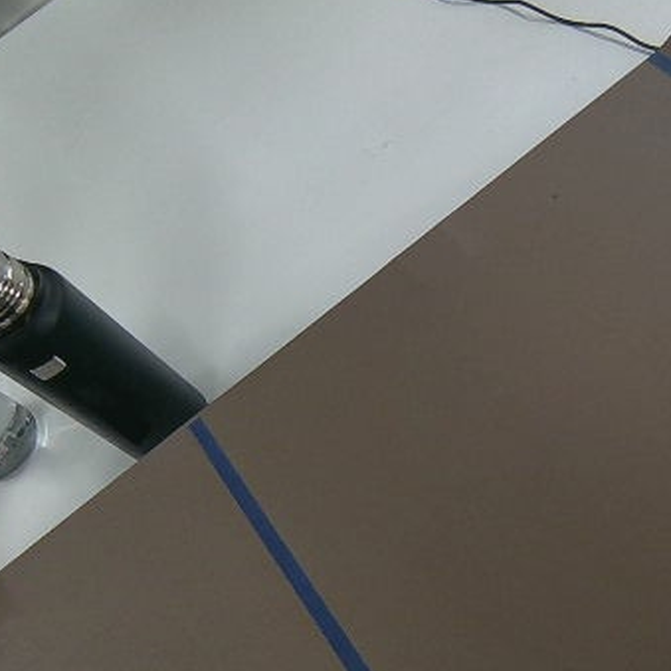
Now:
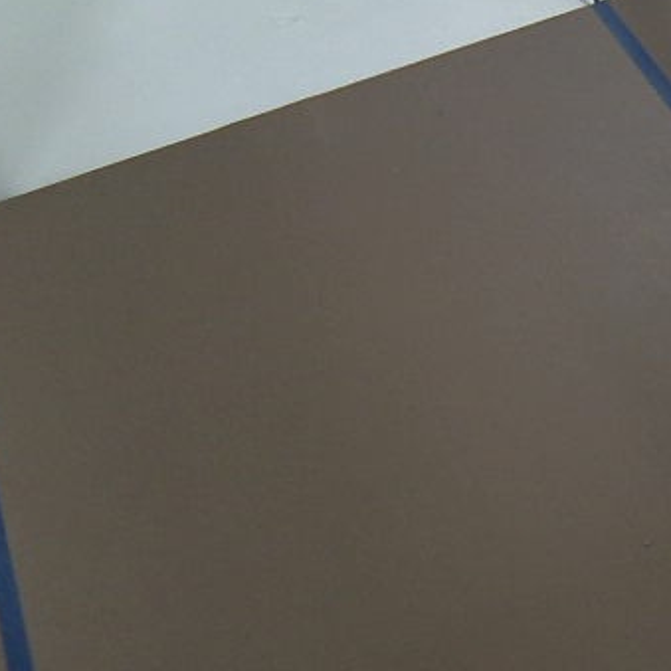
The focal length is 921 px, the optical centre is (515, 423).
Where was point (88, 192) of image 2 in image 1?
[302, 355]
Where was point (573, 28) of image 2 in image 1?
[639, 85]
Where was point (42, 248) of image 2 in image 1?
[285, 411]
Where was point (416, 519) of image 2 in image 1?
[660, 537]
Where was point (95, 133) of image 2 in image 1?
[261, 297]
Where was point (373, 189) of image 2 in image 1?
[524, 279]
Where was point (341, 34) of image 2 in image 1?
[428, 145]
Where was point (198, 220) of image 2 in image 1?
[396, 350]
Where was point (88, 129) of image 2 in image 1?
[254, 296]
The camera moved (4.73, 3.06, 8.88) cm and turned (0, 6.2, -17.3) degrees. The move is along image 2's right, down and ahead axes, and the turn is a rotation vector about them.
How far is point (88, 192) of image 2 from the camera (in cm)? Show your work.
Same point in image 1: (302, 355)
Lens distortion: small
With the camera's turn undone = (302, 355) rotated by (0, -6.2, 17.3) degrees = (227, 276)
Shift in x = 227 - 88 = 139 px
Pixels from centre = 227 - 515 = -288 px
Depth = (focal length * move right - pixels from centre * move ahead) / shift = (921 * 4.73 - (-288) * 8.88) / 139 = (4356.33 - (-2557.44)) / 139 = 6913.77 / 139 = 49.7 cm
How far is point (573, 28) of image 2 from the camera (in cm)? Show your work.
Same point in image 1: (639, 85)
Lens distortion: small
With the camera's turn undone = (639, 85) rotated by (0, -6.2, 17.3) degrees = (633, 126)
Shift in y = 126 - 28 = 98 px
Pixels from centre = 126 - 423 = -297 px
Depth = (focal length * move down - pixels from centre * move ahead) / shift = (921 * 3.06 - (-297) * 8.88) / 98 = (2818.26 - (-2637.36)) / 98 = 5455.62 / 98 = 55.7 cm
